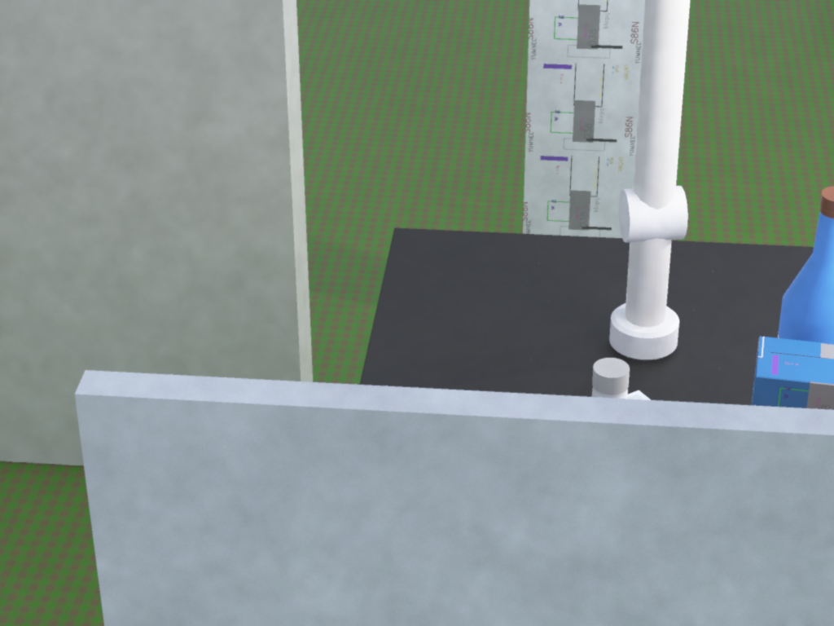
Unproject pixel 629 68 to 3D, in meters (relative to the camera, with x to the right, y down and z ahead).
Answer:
(0.336, -0.385, 2.894)

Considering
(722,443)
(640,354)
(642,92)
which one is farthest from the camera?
(640,354)

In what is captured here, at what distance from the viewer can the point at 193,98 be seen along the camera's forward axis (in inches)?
98.87

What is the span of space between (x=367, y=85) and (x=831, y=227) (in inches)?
98.18

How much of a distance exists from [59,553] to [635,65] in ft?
3.808

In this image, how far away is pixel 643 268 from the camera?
1.899m

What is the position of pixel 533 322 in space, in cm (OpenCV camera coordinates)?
(12.7, 1.0, 201.0)

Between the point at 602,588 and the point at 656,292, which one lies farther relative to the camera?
the point at 656,292

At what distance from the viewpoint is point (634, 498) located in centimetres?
86.1

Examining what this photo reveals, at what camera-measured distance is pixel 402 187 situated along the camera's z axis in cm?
364.9

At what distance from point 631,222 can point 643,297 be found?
9.8 cm

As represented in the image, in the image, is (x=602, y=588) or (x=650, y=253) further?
(x=650, y=253)

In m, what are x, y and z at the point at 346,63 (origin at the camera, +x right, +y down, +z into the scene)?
(-0.159, -0.561, 4.139)

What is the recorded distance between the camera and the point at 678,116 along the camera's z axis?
1816mm

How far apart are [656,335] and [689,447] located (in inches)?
43.04

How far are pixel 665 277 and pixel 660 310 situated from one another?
3.9cm

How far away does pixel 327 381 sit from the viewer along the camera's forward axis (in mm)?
3075

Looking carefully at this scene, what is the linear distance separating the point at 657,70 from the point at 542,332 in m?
0.346

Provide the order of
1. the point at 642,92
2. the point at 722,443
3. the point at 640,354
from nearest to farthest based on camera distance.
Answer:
the point at 722,443
the point at 642,92
the point at 640,354

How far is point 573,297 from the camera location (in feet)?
6.732

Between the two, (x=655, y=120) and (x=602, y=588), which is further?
(x=655, y=120)

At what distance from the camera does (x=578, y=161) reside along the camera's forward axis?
2991 mm

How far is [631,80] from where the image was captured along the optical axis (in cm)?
290.4
